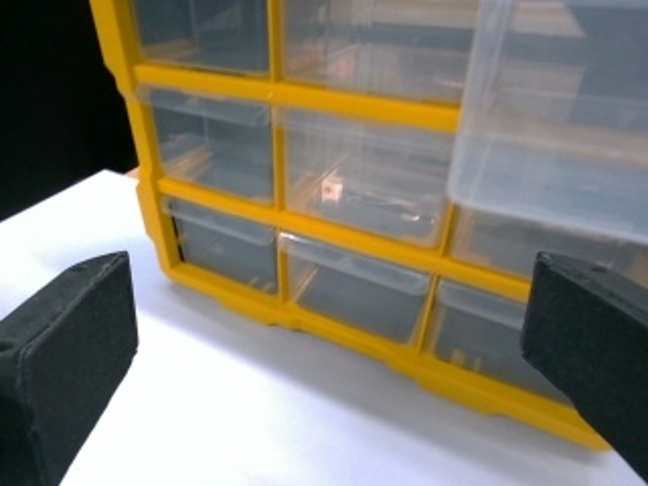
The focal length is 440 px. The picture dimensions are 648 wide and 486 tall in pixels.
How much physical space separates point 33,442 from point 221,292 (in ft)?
1.130

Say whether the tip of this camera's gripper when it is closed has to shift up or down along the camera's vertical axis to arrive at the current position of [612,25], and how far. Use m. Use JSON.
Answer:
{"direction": "up", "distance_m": 0.086}

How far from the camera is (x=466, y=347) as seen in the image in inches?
12.81

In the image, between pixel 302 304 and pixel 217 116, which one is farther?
pixel 302 304

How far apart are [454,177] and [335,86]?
12.8 cm

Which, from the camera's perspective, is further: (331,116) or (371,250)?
(371,250)

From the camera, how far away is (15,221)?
0.527m

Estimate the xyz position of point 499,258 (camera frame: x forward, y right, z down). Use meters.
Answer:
(0.274, 0.105, 0.009)

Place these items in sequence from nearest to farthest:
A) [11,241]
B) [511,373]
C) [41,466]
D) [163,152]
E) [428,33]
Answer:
[41,466] → [428,33] → [511,373] → [163,152] → [11,241]

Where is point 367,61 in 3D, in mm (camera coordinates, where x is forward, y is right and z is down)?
(248, 24, -101)

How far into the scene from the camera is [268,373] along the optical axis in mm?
355

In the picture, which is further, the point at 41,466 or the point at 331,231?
the point at 331,231

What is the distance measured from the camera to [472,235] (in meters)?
0.274

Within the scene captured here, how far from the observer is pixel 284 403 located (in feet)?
1.090

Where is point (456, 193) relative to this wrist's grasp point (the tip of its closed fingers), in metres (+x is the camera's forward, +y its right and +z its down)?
(0.050, 0.048, -0.024)

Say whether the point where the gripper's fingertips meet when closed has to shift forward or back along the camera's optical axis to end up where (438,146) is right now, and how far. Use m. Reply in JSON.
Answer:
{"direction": "forward", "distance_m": 0.137}

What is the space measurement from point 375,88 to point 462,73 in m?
0.048

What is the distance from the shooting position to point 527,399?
1.036 feet

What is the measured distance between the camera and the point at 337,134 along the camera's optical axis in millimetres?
268

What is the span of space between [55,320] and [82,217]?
54.5cm

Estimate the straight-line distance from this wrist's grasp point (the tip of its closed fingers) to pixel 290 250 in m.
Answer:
0.225

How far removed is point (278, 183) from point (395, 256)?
97mm

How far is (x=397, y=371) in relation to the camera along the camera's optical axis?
353 mm

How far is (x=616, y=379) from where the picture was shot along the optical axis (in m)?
0.079

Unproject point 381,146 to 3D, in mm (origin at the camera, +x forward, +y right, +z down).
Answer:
(263, 33, -57)

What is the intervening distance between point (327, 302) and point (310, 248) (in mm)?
61

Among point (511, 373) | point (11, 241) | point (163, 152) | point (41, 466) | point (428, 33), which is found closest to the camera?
point (41, 466)
